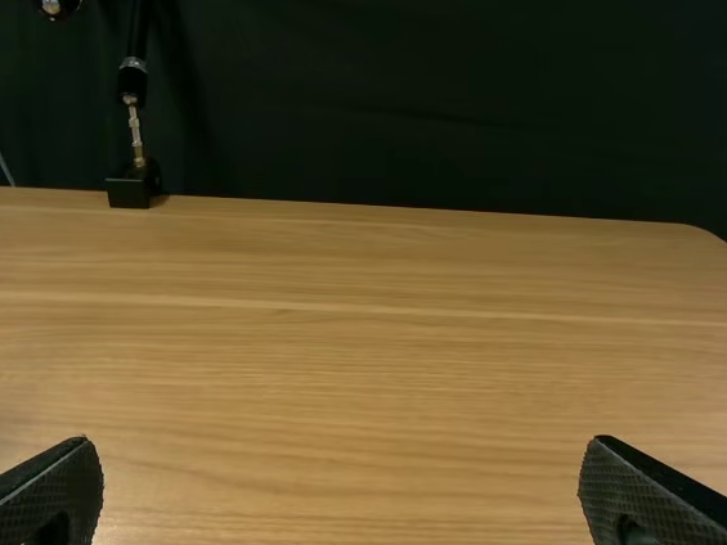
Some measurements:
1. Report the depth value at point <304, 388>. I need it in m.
0.332m
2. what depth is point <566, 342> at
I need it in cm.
40.6cm
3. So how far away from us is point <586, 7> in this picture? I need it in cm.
60.9cm
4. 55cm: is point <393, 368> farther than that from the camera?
no
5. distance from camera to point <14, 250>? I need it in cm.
45.9cm
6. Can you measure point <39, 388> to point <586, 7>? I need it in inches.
26.9in
